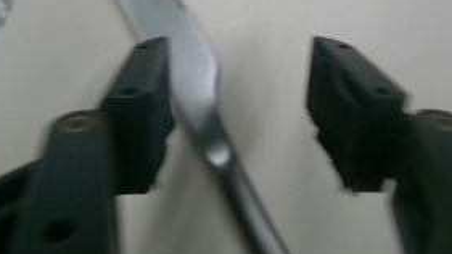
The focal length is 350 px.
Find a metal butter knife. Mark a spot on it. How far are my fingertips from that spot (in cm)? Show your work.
Where the fingertips would meet: pixel (232, 67), depth ≈ 10.8 cm
Metal butter knife: pixel (158, 15), depth ≈ 12.9 cm
Ahead = object depth - fingertip depth = 12.9 - 10.8 = 2.1 cm
Right of the fingertips ≈ -2.6 cm
Down from the fingertips ≈ -2.0 cm
Straight-line distance = √(ahead² + right² + down²) = √(2.1² + (-2.6)² + (-2.0)²) = 3.9 cm
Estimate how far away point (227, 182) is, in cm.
12.8
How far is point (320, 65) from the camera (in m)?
0.094
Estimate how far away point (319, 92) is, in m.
0.094
